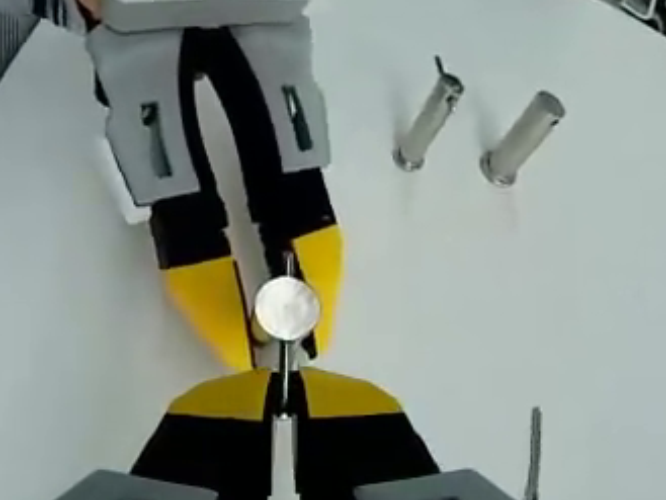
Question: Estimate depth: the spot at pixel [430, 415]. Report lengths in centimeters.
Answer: 19 cm.

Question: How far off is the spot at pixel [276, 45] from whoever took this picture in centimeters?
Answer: 15 cm.

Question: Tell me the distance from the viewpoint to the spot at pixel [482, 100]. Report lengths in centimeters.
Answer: 29 cm.

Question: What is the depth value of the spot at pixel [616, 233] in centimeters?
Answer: 27 cm.

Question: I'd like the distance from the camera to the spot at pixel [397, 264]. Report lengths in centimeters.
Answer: 21 cm.

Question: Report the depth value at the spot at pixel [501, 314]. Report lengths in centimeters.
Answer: 22 cm.

